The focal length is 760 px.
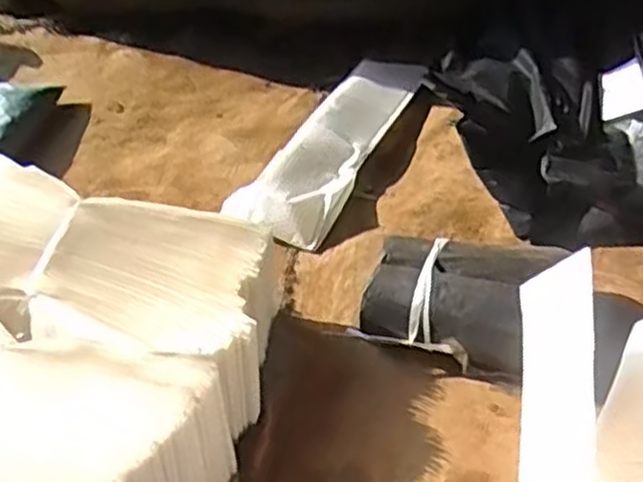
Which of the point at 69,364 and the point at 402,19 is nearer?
the point at 69,364

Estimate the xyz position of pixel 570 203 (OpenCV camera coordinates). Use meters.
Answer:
(0.365, -0.055, 1.108)

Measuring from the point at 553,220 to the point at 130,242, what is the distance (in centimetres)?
60.8

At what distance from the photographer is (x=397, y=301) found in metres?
0.987

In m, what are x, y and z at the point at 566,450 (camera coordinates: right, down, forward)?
(0.236, 0.202, 0.726)

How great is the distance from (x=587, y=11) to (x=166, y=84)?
80.9 centimetres

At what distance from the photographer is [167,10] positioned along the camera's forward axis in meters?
1.676

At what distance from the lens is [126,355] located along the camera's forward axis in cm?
89.7

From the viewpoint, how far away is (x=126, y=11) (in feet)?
5.519

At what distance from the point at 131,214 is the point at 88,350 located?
0.685 ft

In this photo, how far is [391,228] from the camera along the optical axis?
1222 mm

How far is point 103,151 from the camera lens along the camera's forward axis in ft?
4.868

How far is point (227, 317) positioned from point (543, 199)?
486 millimetres

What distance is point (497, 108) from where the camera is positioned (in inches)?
43.15

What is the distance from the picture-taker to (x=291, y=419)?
100.4cm

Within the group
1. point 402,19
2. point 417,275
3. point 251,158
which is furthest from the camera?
point 402,19

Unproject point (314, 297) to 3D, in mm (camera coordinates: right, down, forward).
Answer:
(-10, 85, 1149)

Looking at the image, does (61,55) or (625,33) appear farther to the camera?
(61,55)

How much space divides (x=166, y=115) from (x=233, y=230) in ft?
1.774

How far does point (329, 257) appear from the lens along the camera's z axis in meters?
1.197

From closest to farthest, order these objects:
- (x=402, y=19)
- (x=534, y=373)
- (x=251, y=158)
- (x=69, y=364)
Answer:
(x=534, y=373), (x=69, y=364), (x=251, y=158), (x=402, y=19)

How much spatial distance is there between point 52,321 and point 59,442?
7.04 inches

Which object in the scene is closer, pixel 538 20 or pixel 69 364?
pixel 69 364
